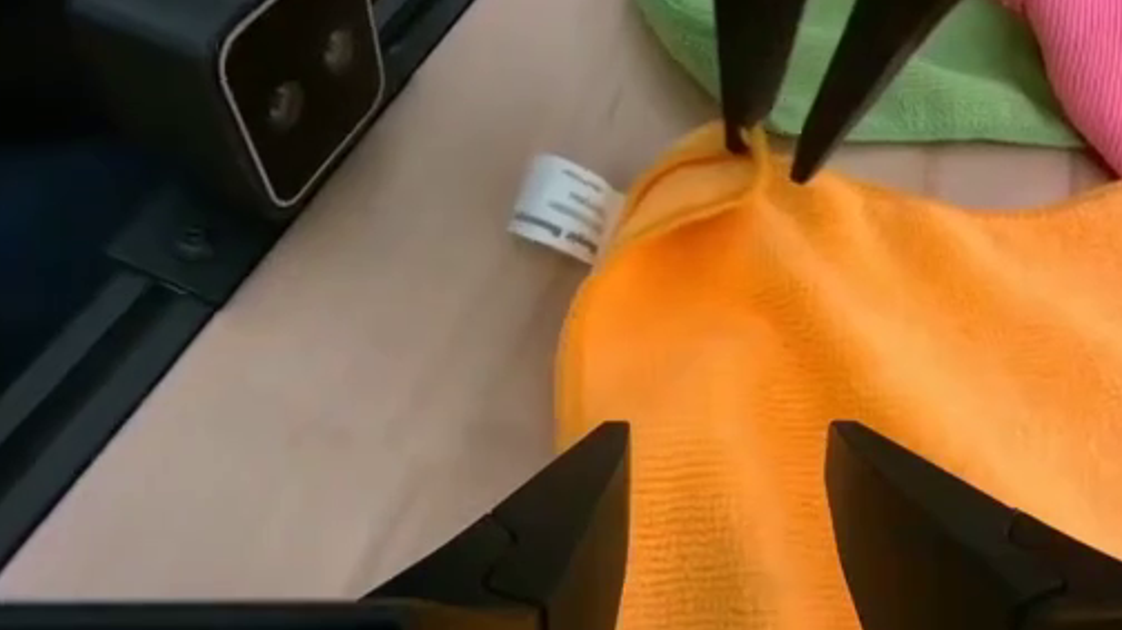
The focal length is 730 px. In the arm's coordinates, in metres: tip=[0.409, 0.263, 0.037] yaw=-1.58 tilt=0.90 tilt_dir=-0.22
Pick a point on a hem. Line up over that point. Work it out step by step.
Hem: pixel (731, 172)
Going straight down, the gripper lands at: (679, 505)
Offset right in the picture ≈ 0.011 m
Offset up in the picture ≈ 0.079 m
Picture right, in the arm's axes = (cos(yaw), sin(yaw)) = (cos(-1.58), sin(-1.58)) = (-0.009, -1.000)
Picture up, in the arm's axes = (-sin(yaw), cos(yaw)) = (1.000, -0.009)
Move = offset right × picture right + offset up × picture up = 0.011 × (-0.009, -1.000) + 0.079 × (1.000, -0.009) = (0.079, -0.012) m
New position = tip + move = (0.409, 0.263) + (0.079, -0.012) = (0.488, 0.251) m
Distance to move = √(0.079² + (-0.012)²) = 0.080 m
Already lined up (within 0.02 m)? 0.080 ≥ 0.02, so no
